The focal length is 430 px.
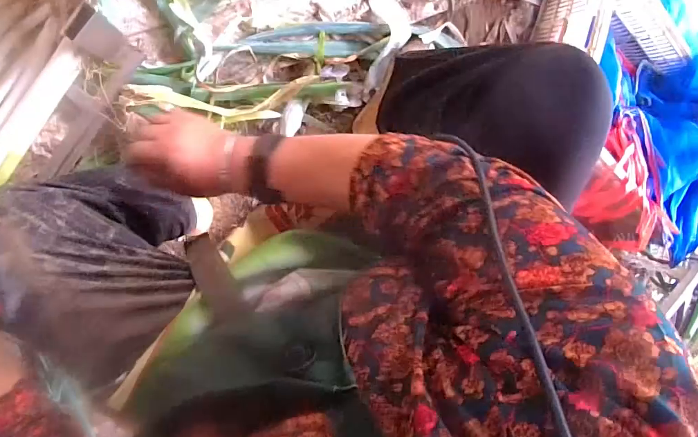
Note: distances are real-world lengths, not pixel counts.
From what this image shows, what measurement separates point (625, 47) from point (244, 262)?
3.213 feet

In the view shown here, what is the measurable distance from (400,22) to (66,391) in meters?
0.73

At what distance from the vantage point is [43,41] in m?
0.36

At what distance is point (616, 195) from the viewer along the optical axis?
684 mm

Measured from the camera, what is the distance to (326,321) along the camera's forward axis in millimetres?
274

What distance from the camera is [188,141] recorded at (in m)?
0.39

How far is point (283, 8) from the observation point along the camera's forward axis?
663 millimetres

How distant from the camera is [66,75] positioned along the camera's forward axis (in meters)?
0.39

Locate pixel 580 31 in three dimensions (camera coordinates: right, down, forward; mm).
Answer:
(458, -329, 670)

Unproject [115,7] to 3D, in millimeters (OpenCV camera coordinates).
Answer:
(-391, -356, 579)

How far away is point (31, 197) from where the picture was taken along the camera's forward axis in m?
0.28

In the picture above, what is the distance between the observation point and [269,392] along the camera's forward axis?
0.797ft

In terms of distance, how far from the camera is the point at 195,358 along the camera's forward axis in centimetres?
27.3

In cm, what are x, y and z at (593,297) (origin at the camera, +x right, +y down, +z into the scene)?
(11.4, 3.9, 17.1)
